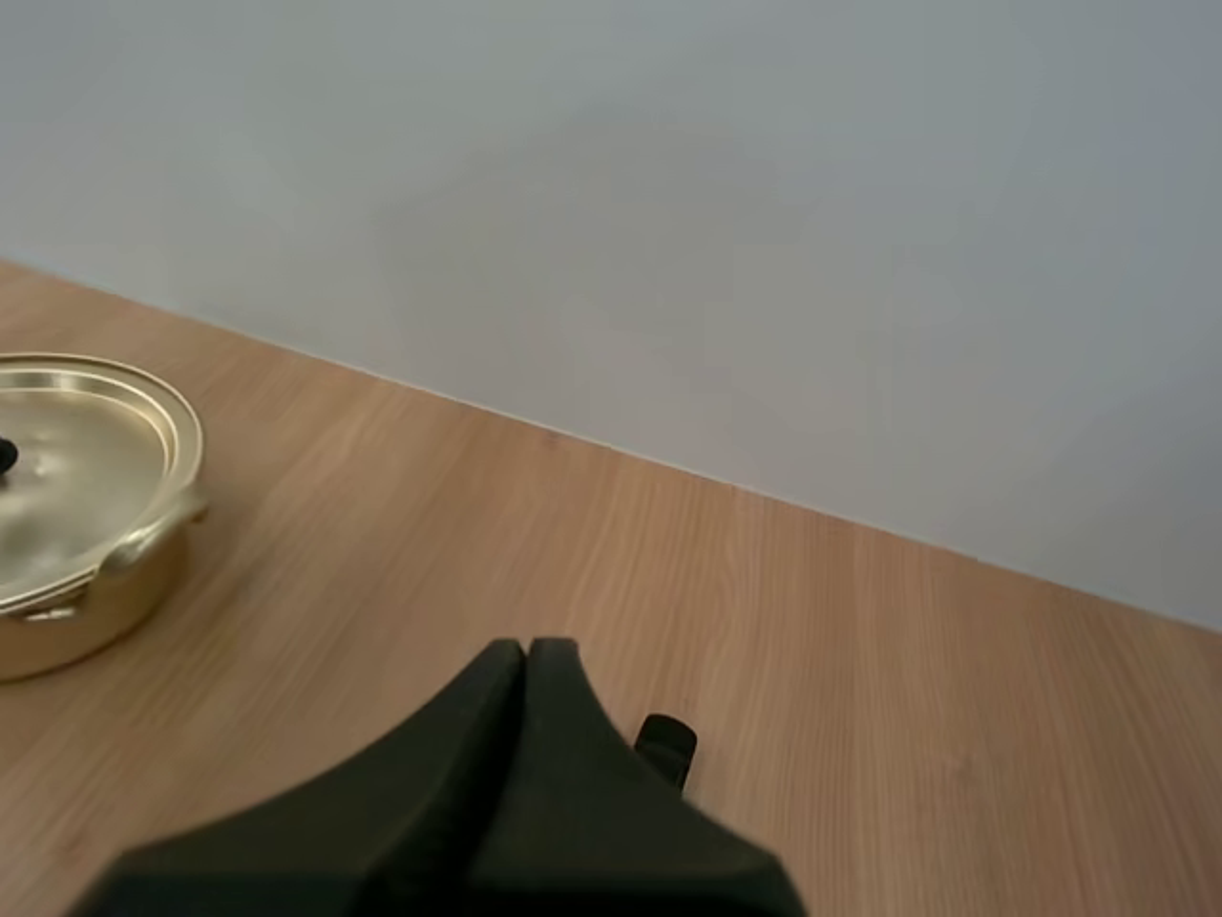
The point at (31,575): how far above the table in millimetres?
67 mm

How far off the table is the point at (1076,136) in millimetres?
261 mm

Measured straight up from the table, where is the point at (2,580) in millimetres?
70 mm

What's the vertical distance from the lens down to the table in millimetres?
330 mm

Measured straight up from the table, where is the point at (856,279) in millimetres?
166 mm

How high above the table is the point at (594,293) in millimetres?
112 mm

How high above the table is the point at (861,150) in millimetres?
230 mm

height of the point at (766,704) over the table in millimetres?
0 mm

